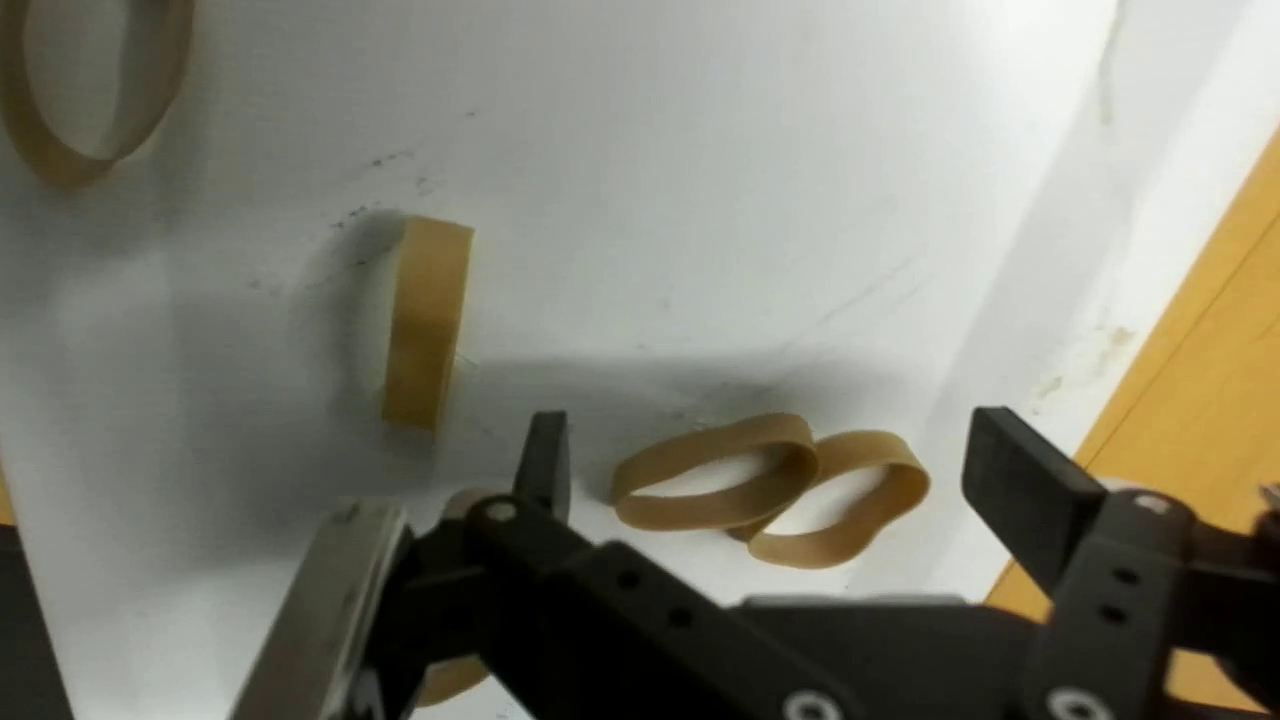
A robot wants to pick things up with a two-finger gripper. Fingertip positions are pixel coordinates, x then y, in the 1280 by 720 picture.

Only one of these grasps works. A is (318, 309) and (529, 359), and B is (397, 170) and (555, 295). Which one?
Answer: A

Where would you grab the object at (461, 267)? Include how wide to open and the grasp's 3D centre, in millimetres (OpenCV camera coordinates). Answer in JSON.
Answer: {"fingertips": [[345, 306], [511, 337]], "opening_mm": 36, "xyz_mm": [-47, -9, 164]}

